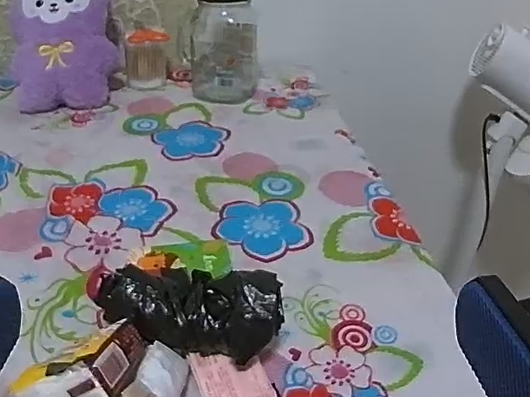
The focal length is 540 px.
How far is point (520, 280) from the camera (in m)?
1.100
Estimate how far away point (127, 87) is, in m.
0.715
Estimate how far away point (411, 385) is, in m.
0.279
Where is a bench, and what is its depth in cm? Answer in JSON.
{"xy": [241, 160], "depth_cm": 53.0}
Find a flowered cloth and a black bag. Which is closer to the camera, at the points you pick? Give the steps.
Flowered cloth: at (153, 193), depth ~ 47.3 cm
Black bag: at (193, 306), depth ~ 28.6 cm
Compare the depths: 28.6 < 47.3
Answer: black bag
